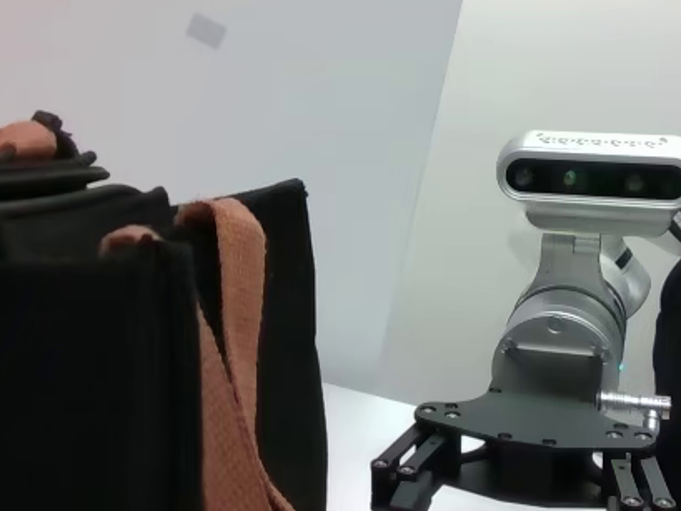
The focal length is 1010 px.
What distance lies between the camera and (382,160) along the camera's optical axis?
2.875 ft

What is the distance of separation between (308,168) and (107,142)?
0.577ft

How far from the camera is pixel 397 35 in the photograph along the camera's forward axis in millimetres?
859

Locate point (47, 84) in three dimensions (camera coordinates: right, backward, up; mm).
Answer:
(-251, -886, 148)

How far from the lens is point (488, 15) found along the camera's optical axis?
2.04m

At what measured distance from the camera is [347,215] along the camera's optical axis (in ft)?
2.91

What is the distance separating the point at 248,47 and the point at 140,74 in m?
0.10

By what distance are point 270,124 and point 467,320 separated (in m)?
1.34

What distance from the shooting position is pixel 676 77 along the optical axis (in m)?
2.03

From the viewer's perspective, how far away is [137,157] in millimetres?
890

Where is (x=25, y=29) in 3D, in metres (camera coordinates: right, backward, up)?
(-0.267, -0.880, 0.193)

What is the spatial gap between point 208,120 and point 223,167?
0.04 metres

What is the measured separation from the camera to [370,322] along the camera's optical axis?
900mm

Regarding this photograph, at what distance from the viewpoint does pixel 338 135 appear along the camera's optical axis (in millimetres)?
875

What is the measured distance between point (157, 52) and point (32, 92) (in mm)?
114

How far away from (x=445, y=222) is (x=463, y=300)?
0.17 metres

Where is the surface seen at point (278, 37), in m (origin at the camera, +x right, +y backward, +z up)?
(-0.052, -0.866, 0.186)

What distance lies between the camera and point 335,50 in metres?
0.86
